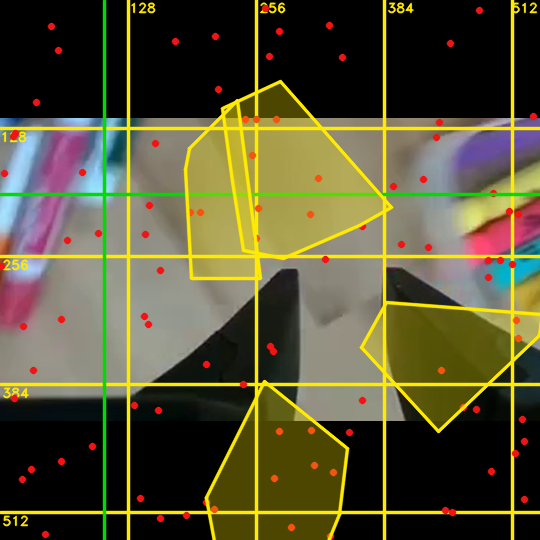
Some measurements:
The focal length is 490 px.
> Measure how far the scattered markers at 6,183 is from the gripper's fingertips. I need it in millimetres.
191 millimeters
